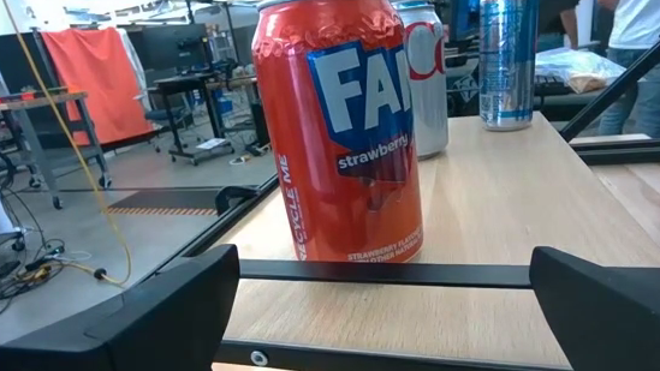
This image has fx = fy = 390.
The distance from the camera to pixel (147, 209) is 353.0cm.
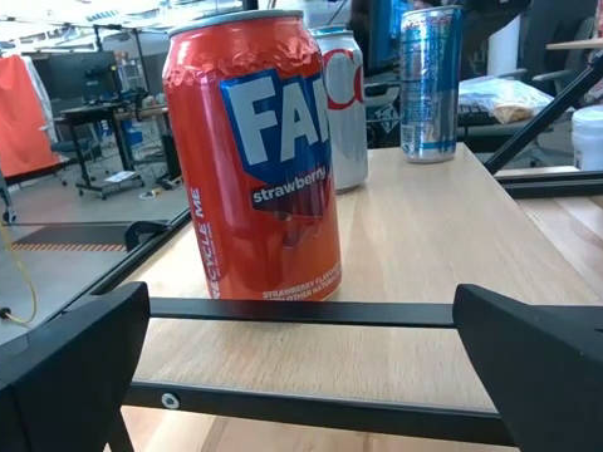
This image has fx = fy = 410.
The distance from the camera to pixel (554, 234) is 59.4cm.
